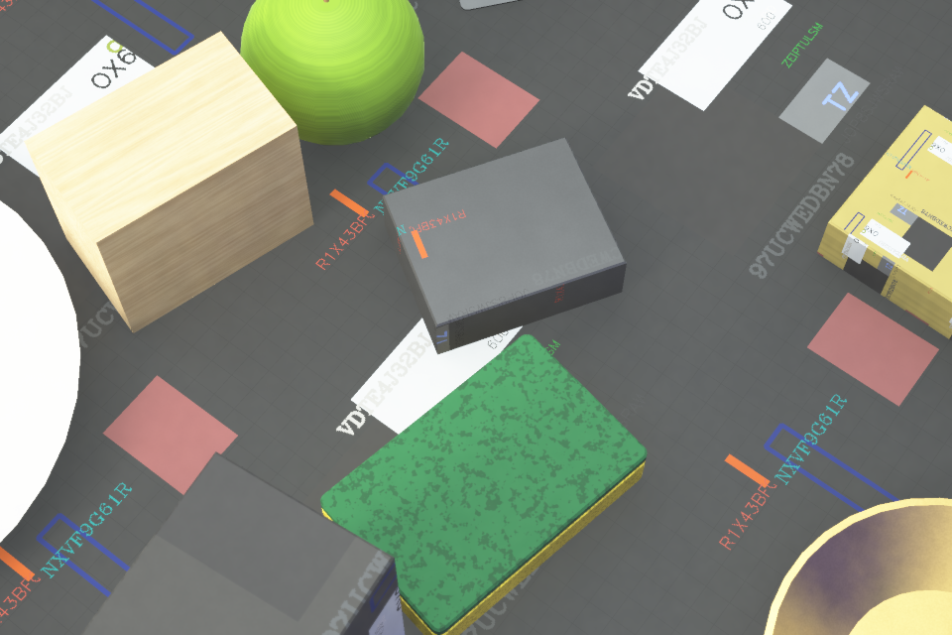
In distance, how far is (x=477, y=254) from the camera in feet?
2.314

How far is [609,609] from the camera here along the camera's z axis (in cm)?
66.2

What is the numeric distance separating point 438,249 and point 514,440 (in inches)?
3.65

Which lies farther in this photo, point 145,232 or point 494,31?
point 494,31

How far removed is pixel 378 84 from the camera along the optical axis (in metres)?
0.711

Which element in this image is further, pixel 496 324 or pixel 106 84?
pixel 106 84

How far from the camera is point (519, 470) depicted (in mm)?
662

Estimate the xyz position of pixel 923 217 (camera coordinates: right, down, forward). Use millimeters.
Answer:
(193, -43, 713)

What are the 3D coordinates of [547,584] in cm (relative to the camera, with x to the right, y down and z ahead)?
(2.9, 10.8, 66.7)

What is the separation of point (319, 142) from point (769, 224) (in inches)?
8.07

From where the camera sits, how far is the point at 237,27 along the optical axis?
79.5cm

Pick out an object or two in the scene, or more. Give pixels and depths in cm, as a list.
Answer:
- sponge (487, 485): 65.9 cm

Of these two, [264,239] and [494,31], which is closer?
[264,239]

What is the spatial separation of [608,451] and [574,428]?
17 millimetres

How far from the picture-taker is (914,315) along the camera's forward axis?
28.38 inches

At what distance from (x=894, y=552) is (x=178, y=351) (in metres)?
0.312

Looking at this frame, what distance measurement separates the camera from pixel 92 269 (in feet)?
2.351

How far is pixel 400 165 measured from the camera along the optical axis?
29.87 inches
